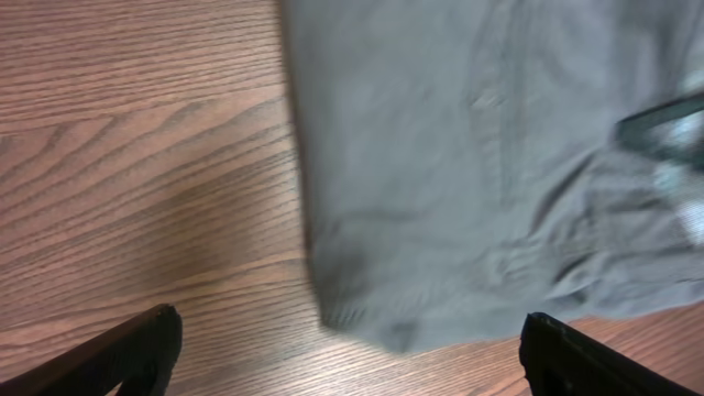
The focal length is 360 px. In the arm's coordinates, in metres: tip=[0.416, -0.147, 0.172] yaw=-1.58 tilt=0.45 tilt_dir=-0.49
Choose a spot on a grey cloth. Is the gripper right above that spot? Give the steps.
Grey cloth: pixel (490, 219)
Where the gripper would land: (299, 230)
Error right in the picture ≈ 0.156 m
Error up in the picture ≈ 0.006 m
Picture right, in the arm's axes = (cos(yaw), sin(yaw)) = (cos(-1.58), sin(-1.58)) = (-0.009, -1.000)
Picture up, in the arm's axes = (-sin(yaw), cos(yaw)) = (1.000, -0.009)
Move = error right × picture right + error up × picture up = 0.156 × (-0.009, -1.000) + 0.006 × (1.000, -0.009) = (0.005, -0.156) m
Target = tip + move = (0.416, -0.147) + (0.005, -0.156) = (0.421, -0.303) m
Distance to move = √(0.005² + (-0.156)²) = 0.156 m
Lined up (within 0.02 m)? 0.156 ≥ 0.02, so no
